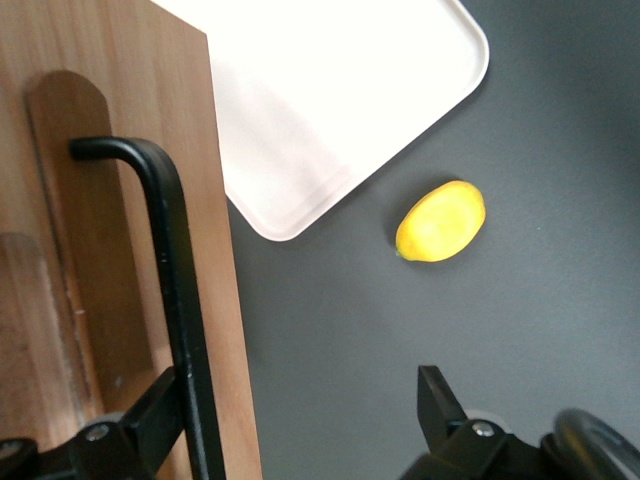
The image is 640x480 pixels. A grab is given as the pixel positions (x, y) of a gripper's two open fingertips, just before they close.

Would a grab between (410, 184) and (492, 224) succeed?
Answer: Yes

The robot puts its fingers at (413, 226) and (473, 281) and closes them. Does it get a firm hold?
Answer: No

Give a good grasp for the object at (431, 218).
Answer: [[406, 194], [471, 247]]

